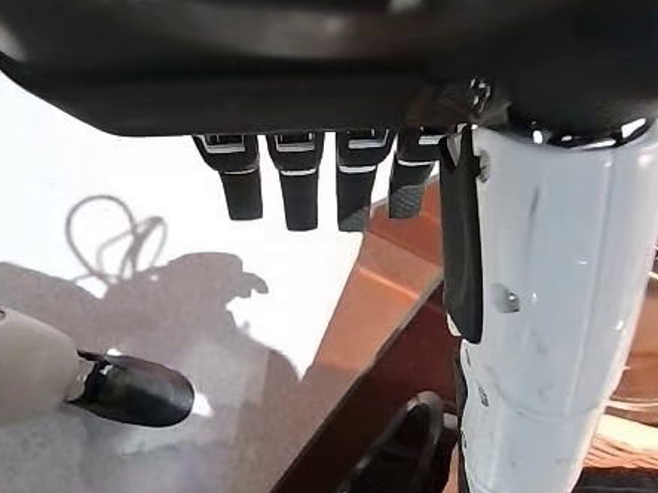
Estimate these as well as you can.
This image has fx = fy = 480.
Is it point (103, 328) or point (294, 239) that's farther from the camera? Answer in a sentence.
=> Between point (103, 328) and point (294, 239), the object deeper in the scene is point (294, 239).
